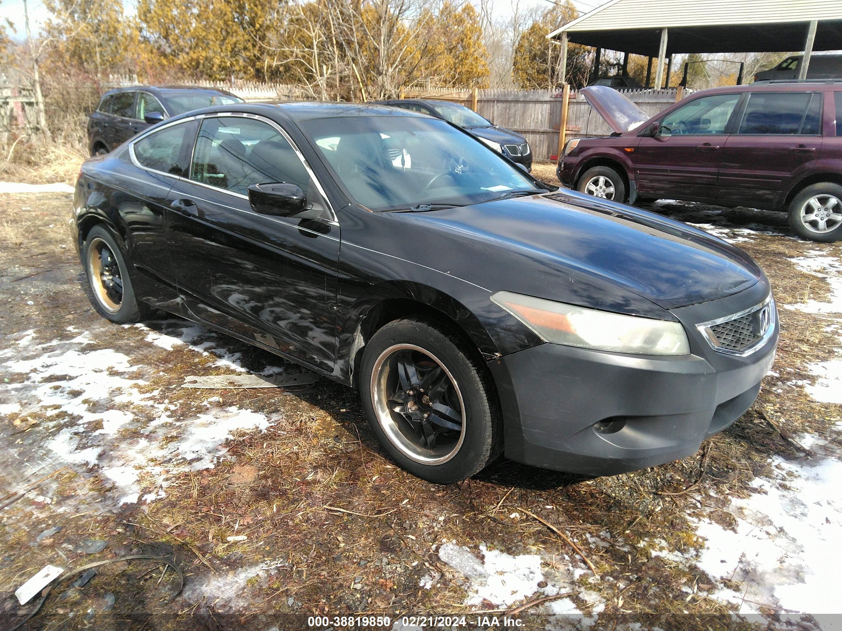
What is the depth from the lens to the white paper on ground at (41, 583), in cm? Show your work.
Edges: (19, 602), (60, 567)
Physical size across the line of sight ~ 19.7 cm
Size in pixels = sqrt((60 - 19)**2 + (602 - 567)**2) = 54 px
Focal length ~ 590 px
Distance = focal length * physical size / size in pixels = 590 * 19.7 / 54 = 215.2 cm
